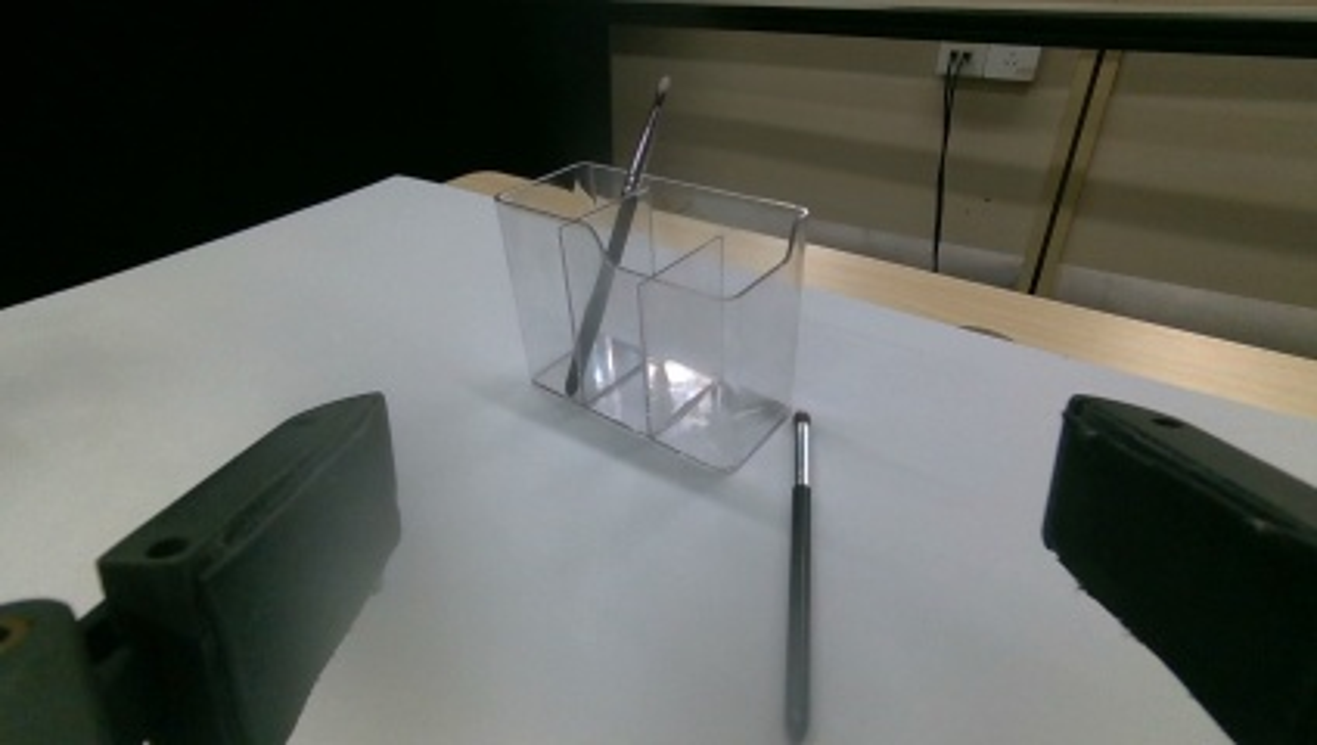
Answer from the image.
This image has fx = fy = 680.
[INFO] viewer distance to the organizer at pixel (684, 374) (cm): 27.1
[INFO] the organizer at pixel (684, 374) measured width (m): 0.130
